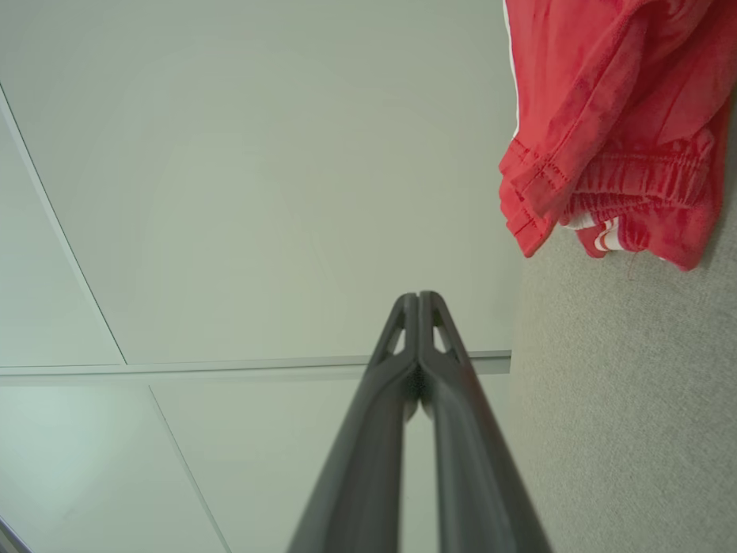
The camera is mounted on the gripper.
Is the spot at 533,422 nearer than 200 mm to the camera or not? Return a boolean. False
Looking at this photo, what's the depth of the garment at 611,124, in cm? 12.1 cm.
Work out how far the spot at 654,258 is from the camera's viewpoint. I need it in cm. 16.8 cm.
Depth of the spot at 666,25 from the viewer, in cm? 10.1 cm.
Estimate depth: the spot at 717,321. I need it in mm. 139 mm.
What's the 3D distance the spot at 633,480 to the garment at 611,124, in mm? 189 mm.
